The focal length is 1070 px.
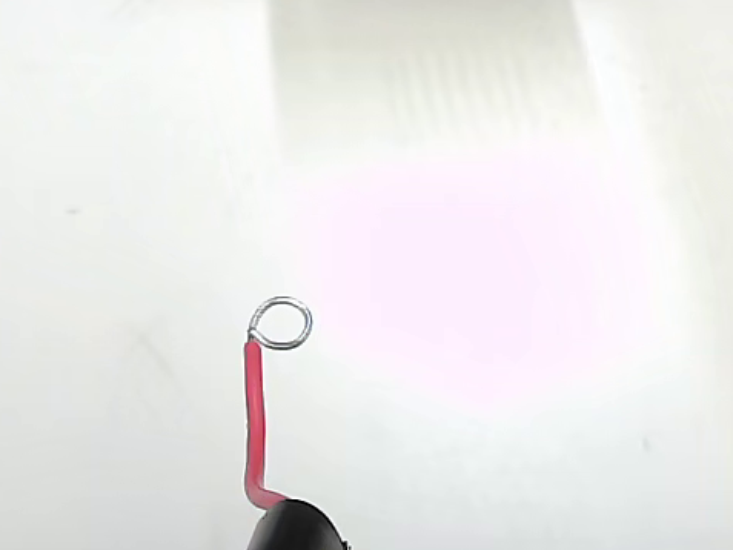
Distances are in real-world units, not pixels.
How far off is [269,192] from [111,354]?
2.33 inches

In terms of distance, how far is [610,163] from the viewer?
0.281 m

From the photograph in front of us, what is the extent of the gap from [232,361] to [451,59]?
0.108 metres

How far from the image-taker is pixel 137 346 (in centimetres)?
25.2

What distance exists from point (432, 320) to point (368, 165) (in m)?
0.047

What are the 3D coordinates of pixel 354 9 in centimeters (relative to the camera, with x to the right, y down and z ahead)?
(-0.4, -7.8, 30.3)

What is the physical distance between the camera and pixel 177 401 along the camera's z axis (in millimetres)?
246

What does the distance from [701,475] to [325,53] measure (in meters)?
0.154

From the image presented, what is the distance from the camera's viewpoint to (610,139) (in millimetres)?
285

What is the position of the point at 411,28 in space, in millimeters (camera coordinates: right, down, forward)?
(12, -72, 300)

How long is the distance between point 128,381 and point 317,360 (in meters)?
0.046

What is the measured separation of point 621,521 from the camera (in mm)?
236

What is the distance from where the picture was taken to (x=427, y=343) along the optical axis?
255 millimetres

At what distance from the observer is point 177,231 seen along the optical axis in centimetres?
26.7

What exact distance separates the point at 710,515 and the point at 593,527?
0.030 metres

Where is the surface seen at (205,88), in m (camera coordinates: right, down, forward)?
(-0.045, -0.052, 0.289)

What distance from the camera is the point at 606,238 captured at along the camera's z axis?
0.270 meters

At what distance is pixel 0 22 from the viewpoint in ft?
0.985
